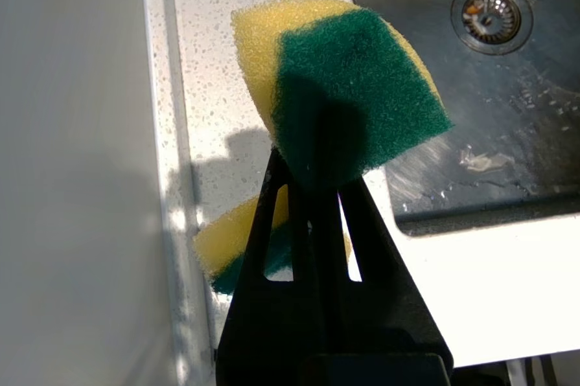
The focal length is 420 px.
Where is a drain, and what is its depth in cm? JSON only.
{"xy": [491, 6], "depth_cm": 61.8}
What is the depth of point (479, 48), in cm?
60.4
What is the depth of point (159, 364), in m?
0.249
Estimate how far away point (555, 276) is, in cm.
32.4
